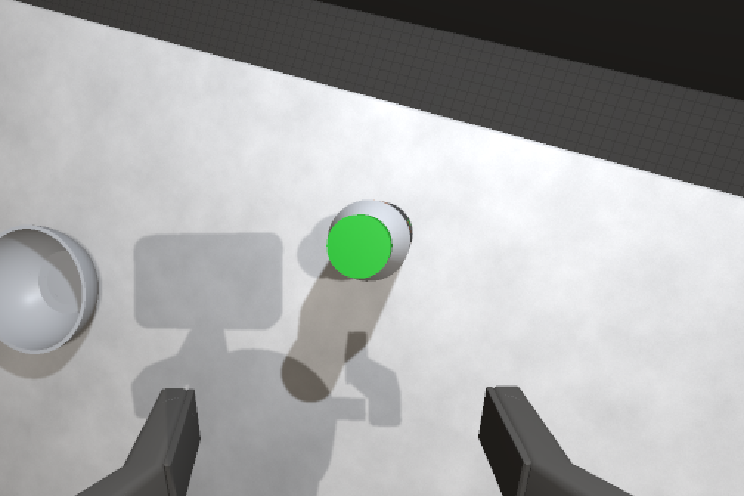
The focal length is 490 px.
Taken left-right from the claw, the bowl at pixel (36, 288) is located 24.4 centimeters to the left.
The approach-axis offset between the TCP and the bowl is 26.8 centimeters.
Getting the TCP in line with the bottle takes 2.0 centimeters to the right and 1.0 centimeters up.
